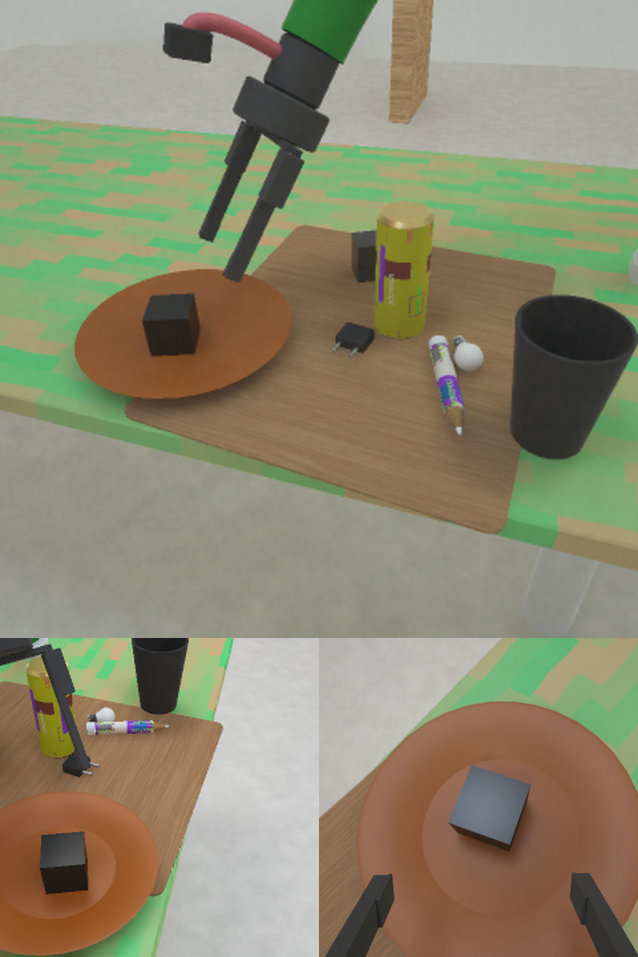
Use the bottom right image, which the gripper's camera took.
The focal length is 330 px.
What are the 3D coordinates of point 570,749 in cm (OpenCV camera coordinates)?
(7.6, -3.9, 27.1)

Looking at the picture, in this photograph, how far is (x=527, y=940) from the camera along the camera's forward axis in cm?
23.8

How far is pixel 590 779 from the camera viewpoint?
0.26 metres

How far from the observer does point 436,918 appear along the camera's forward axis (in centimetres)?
24.8

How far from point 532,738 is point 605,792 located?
0.244 feet

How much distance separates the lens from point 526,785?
0.23 meters

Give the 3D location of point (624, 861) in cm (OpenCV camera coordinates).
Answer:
(10.9, 4.8, 24.2)

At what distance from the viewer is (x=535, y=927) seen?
242 millimetres

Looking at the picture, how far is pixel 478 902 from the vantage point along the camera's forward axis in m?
0.25

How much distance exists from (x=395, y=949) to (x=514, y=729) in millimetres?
199

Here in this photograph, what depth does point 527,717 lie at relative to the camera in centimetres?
27.9

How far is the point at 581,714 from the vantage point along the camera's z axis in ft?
0.97

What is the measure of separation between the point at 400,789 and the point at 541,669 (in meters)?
0.17

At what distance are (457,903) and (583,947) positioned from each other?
96mm

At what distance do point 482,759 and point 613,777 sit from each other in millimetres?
108

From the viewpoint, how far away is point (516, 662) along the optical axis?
0.32 m

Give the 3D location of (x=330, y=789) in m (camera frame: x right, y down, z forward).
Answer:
(-0.491, -0.026, 1.121)
